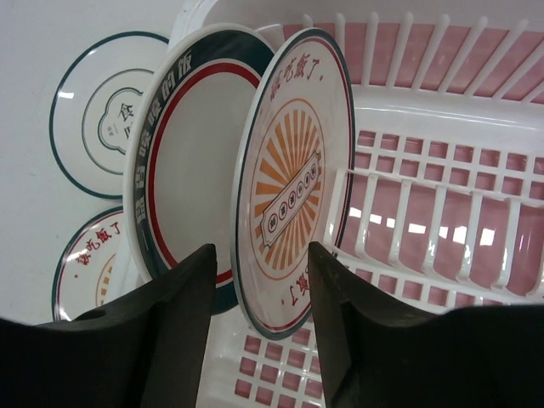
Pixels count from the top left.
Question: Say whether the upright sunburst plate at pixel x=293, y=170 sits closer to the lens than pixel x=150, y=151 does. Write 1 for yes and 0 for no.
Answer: 0

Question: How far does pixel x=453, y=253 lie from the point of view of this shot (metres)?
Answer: 0.265 metres.

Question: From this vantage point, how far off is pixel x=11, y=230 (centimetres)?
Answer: 37.9 centimetres.

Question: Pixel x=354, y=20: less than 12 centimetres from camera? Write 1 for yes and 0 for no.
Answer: 0

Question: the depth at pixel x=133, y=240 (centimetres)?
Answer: 14.7 centimetres.

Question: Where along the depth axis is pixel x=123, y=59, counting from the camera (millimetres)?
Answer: 364 millimetres.

